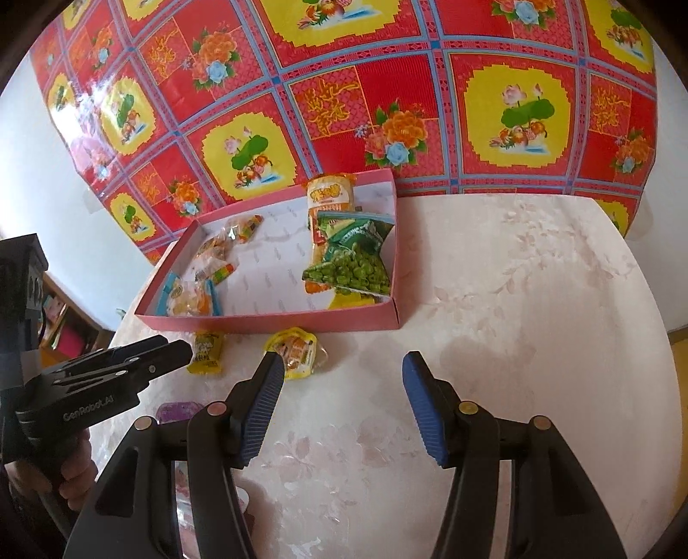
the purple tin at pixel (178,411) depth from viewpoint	6.1 in
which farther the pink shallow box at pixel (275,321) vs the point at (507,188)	the point at (507,188)
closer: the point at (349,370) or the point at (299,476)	the point at (299,476)
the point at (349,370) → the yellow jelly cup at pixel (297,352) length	1.4 in
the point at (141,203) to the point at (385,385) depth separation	6.9 in
